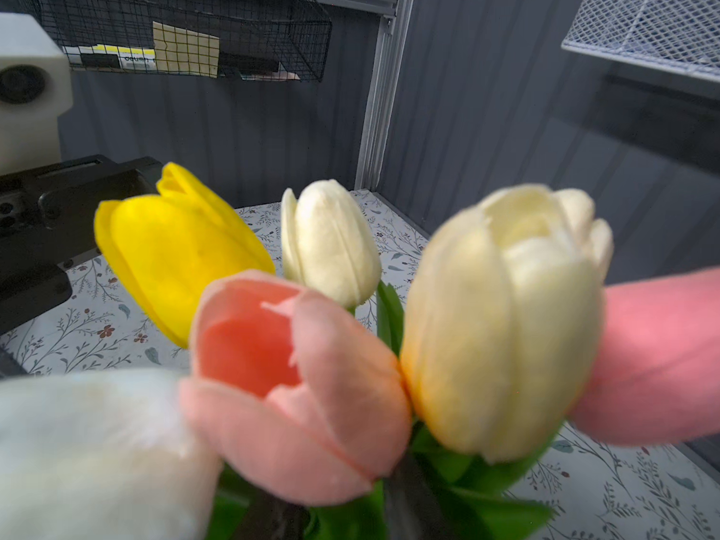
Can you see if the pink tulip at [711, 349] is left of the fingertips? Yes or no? No.
